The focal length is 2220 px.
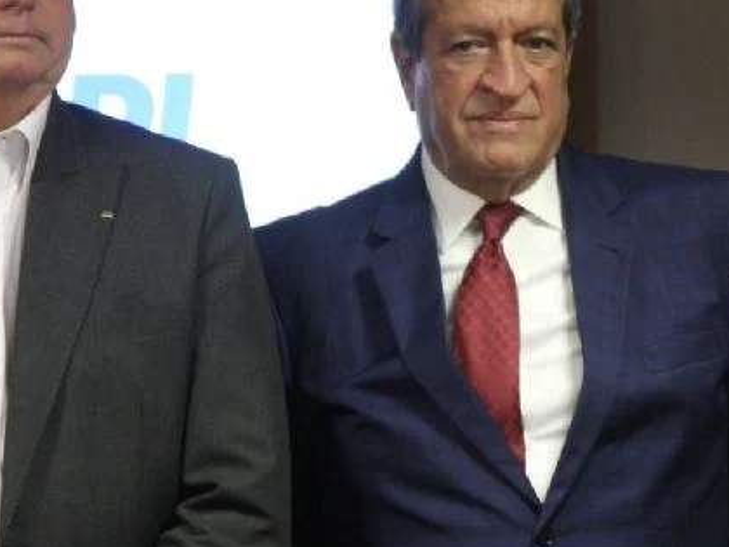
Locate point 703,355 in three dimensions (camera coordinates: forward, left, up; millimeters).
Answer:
(2728, -419, -101)

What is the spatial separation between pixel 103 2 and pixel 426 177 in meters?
1.62

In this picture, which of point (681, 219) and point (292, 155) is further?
point (292, 155)

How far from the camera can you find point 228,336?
264 centimetres

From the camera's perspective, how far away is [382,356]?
8.98ft

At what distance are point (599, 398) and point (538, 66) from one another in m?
0.44

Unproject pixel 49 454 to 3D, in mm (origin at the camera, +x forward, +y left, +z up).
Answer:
(2559, 359, -206)

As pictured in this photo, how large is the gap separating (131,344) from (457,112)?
51 centimetres

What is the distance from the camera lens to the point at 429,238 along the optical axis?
2810mm

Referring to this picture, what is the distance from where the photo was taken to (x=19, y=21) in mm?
2666

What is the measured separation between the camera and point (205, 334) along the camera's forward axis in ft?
8.65

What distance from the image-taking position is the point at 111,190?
2689 mm

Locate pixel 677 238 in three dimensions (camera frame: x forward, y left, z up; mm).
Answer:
(2806, -398, 44)

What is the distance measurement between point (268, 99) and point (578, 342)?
1.74 metres

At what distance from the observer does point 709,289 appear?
2.77 meters

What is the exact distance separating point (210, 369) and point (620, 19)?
213 centimetres

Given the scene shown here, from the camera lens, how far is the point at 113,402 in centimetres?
259

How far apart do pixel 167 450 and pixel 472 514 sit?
368mm

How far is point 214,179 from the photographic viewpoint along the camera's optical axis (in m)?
2.73

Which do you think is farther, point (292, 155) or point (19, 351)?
point (292, 155)
